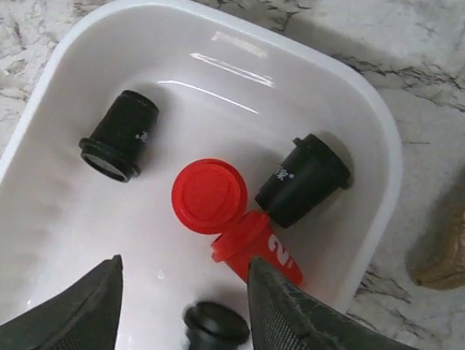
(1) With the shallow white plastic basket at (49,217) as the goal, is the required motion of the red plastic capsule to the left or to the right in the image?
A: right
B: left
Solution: B
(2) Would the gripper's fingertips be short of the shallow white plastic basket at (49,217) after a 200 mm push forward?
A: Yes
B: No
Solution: B
